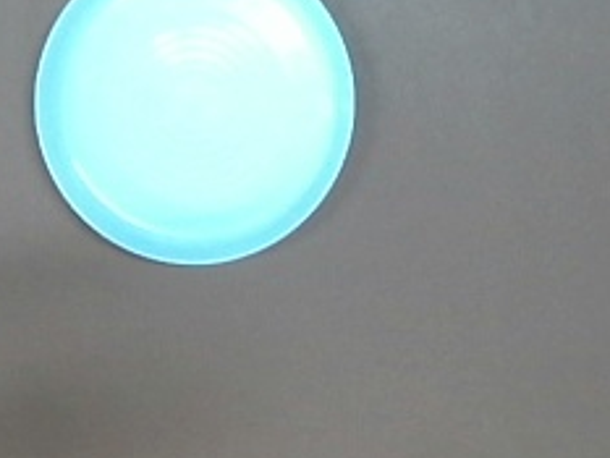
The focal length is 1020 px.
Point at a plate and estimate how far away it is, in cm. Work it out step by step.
Pixel: (200, 100)
Endpoints: (32, 103), (354, 103)
Span in pixels = 354 − 32 = 322 px
True span ≈ 18.8 cm
Distance = focal length × true span / span in pixels = 1020 × 18.8 / 322 = 59.6 cm
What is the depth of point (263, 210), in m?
0.606
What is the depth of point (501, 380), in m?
0.635
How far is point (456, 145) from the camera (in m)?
0.608
